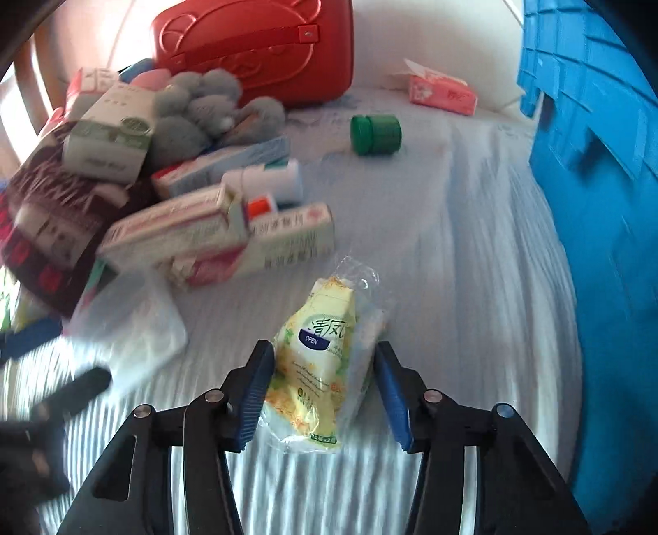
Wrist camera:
[request] Of the point at (478, 286) and the point at (230, 226), which is a longer way from the camera? Reply in plain English.
[reply] The point at (478, 286), by depth.
[request] the point at (424, 258) or the point at (313, 201) nearer to camera
Reply in plain English.
[reply] Should be the point at (424, 258).
[request] I'd like to know the distance between the point at (469, 148) and the point at (230, 226). (in millimeters) A rough figure will do. Reply in plain English.
[reply] 301 mm
